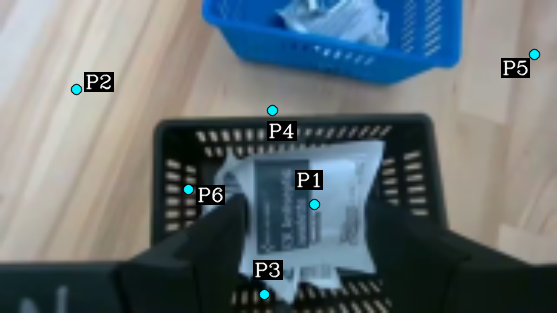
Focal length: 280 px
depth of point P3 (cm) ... 17.0
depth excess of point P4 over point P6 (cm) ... 3.5
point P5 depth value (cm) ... 23.8
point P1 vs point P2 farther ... point P2
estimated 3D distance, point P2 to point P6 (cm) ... 11.4
